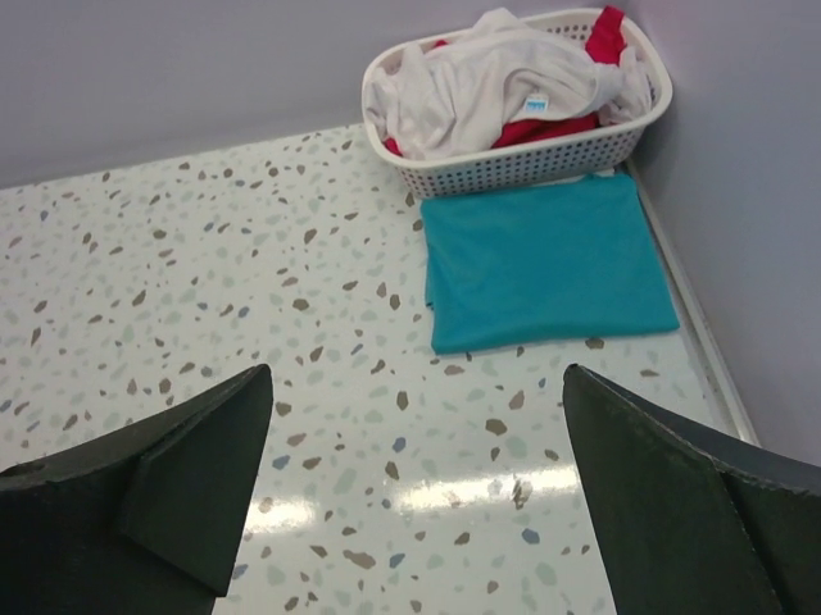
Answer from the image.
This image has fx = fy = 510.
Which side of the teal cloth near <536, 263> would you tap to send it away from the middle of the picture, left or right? Left.
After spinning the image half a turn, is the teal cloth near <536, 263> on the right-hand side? No.
